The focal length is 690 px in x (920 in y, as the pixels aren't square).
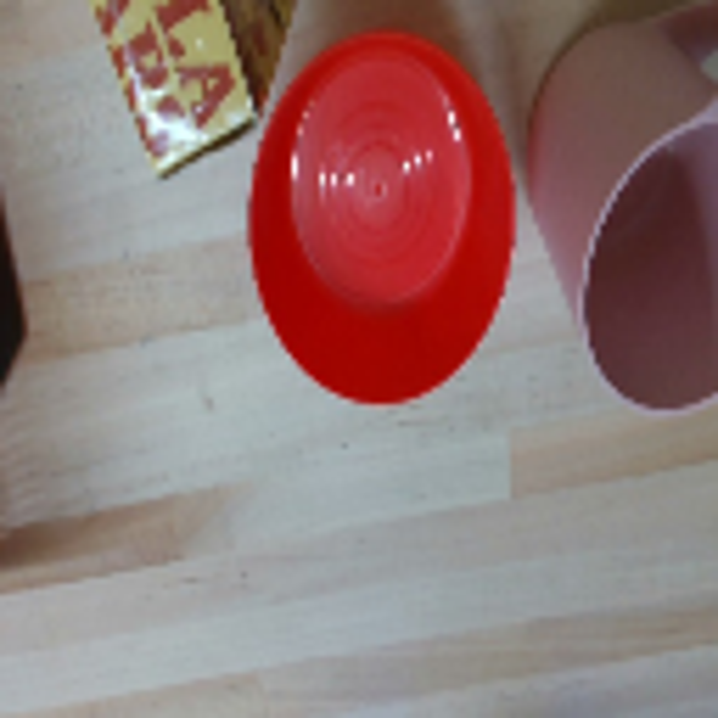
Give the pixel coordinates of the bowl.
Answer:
[384,215]

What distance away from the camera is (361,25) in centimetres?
32.0

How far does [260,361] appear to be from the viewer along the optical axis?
1.212ft

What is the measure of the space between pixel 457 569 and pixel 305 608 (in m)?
0.095

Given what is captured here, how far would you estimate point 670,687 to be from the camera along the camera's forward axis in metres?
0.455

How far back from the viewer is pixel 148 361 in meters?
0.368

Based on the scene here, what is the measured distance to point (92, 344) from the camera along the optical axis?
0.364 meters

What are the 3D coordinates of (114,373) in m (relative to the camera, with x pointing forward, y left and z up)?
(0.370, 0.130, -0.006)

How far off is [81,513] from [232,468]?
0.091 m

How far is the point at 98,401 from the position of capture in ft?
1.233

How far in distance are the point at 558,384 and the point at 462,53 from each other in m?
0.142

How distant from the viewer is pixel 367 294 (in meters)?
0.357

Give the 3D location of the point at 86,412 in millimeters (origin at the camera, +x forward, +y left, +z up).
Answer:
(378, 148, -22)

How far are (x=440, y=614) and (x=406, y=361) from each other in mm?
151

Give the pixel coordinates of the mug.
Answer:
[653, 249]

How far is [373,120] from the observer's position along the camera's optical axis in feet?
1.099
